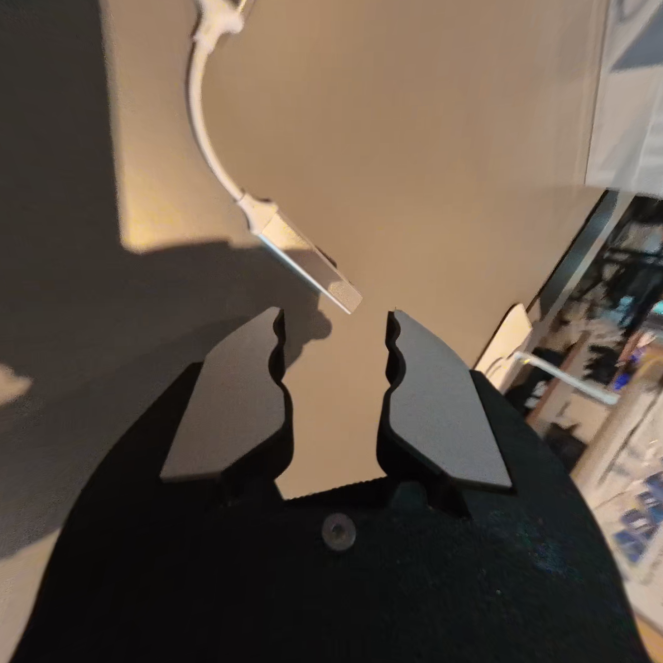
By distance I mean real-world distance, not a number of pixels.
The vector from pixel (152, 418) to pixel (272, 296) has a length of 97 millimeters.
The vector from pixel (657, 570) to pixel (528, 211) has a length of 437 millimeters.
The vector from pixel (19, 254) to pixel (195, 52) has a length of 90 millimeters.
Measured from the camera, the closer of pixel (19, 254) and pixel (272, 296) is pixel (19, 254).
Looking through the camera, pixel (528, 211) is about 314 millimeters away.
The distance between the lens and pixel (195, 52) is 99 millimeters.
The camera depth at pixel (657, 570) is 330 millimeters.
